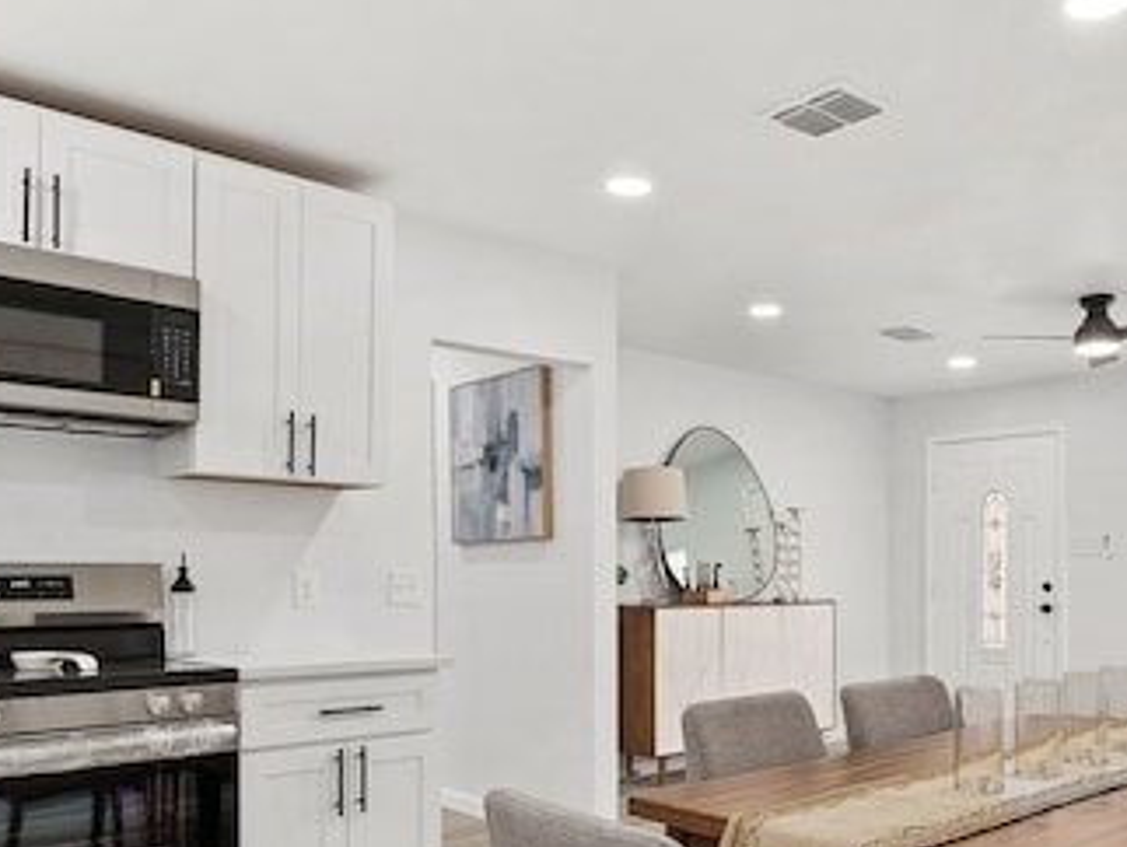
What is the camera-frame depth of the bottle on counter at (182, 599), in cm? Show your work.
Edge pixels: (183, 551), (183, 661)
Physical size parallel to the image plane ≈ 33.4 cm
Size in the image = 661 - 551 = 110 px
Focal length ≈ 1080 px
Distance from the camera = focal length × physical size / size in the image = 1080 × 33.4 / 110 = 327.9 cm
